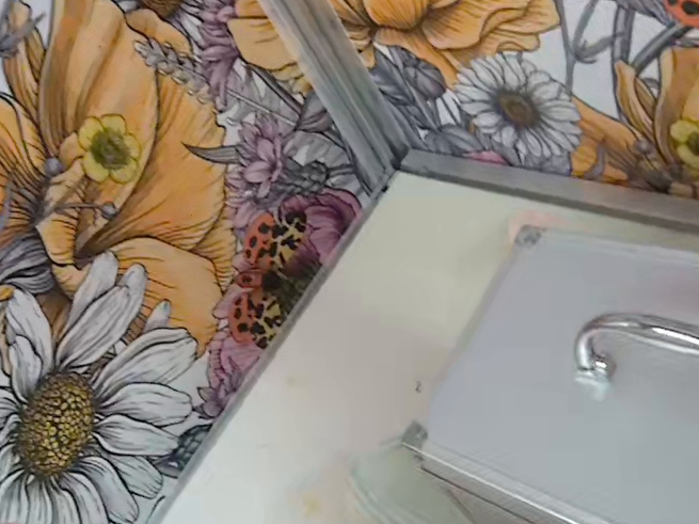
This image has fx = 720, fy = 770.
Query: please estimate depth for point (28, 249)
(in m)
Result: Estimated at 0.609 metres.
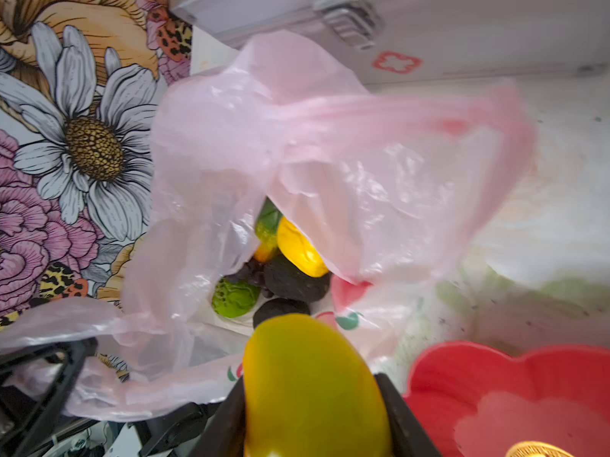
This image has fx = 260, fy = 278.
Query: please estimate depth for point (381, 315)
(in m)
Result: Estimated at 0.183 metres.
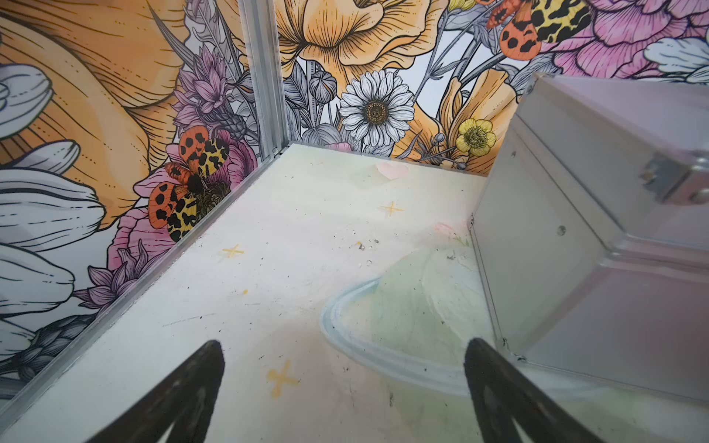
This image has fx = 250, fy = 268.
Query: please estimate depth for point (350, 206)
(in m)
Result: Estimated at 0.346 metres.
